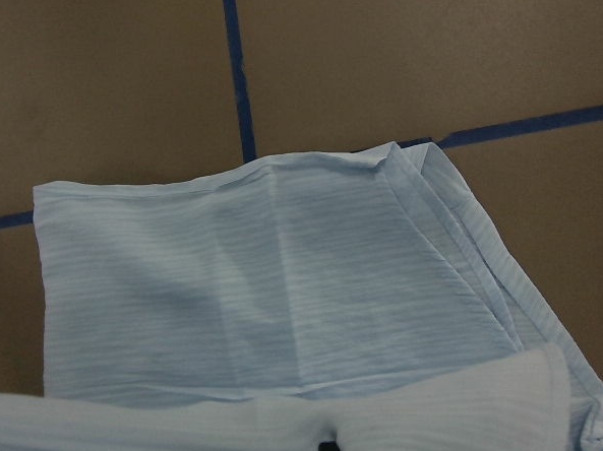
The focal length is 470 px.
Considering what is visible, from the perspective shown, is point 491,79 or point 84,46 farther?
point 84,46

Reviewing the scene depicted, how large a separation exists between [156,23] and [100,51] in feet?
0.17

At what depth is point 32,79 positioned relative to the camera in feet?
1.26

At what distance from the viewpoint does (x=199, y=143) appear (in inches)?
13.54

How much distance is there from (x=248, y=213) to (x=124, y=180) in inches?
4.01

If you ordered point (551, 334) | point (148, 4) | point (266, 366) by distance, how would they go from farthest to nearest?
1. point (148, 4)
2. point (266, 366)
3. point (551, 334)

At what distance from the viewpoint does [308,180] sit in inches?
12.62

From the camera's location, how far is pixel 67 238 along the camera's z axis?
33.8 cm

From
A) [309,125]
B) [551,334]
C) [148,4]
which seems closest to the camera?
[551,334]

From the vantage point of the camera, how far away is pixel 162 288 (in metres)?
0.33

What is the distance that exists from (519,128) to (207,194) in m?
0.21

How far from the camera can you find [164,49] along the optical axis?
0.36 meters

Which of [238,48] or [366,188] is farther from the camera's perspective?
[238,48]

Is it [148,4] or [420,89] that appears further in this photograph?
[148,4]

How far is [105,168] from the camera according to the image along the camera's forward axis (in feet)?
1.17

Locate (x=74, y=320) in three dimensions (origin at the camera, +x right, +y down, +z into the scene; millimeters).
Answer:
(-163, 68, 339)

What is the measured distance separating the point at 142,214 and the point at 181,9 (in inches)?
6.50

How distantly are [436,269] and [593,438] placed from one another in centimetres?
12.5

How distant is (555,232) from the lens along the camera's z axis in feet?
0.94

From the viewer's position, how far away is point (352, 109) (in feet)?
1.06

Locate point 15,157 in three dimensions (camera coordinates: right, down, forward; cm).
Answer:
(-22.8, -5.4, 37.4)

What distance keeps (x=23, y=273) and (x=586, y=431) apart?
0.39 metres

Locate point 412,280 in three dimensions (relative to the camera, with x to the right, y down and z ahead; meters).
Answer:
(0.070, 0.035, 0.297)
